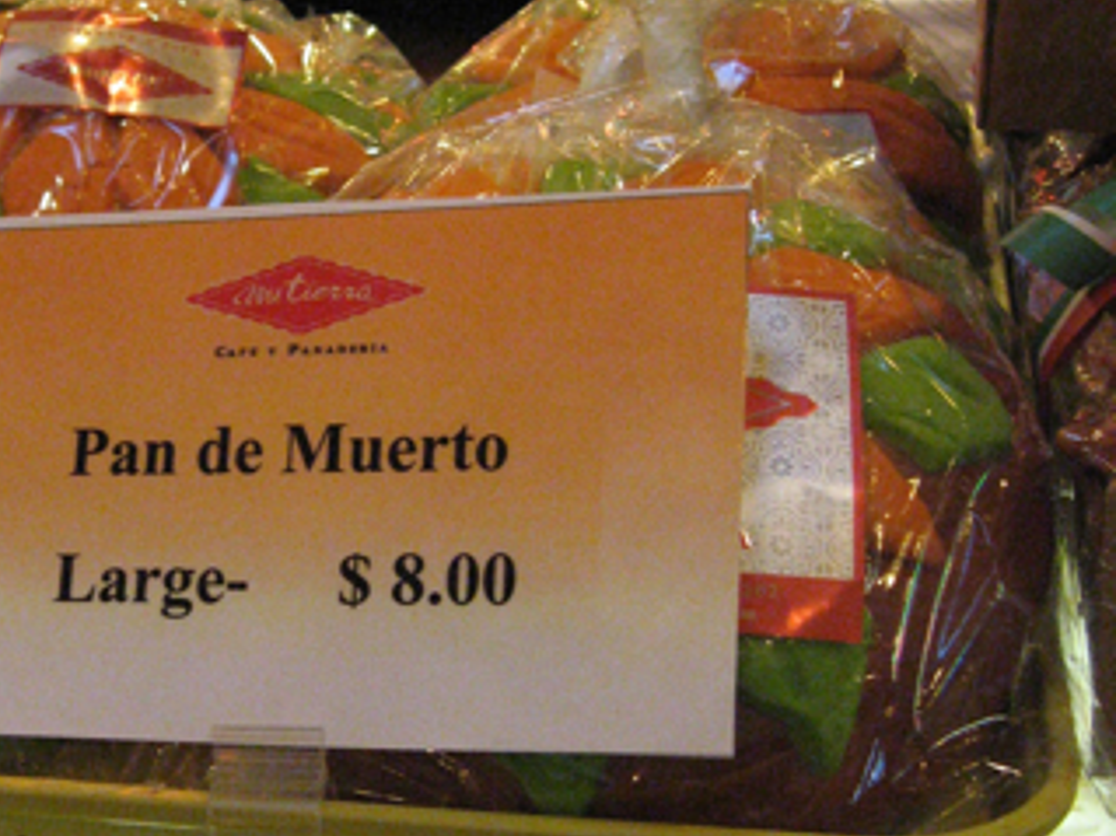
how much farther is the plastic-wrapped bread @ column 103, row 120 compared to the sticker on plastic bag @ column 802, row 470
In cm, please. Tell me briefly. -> 23.0 centimeters, approximately.
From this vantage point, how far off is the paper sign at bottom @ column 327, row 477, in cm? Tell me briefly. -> 71.6 centimeters or so.
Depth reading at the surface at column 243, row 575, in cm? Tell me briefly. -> Close to 71.5 centimeters.
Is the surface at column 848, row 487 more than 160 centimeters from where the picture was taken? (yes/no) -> no
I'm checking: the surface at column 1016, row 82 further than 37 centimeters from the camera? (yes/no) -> yes
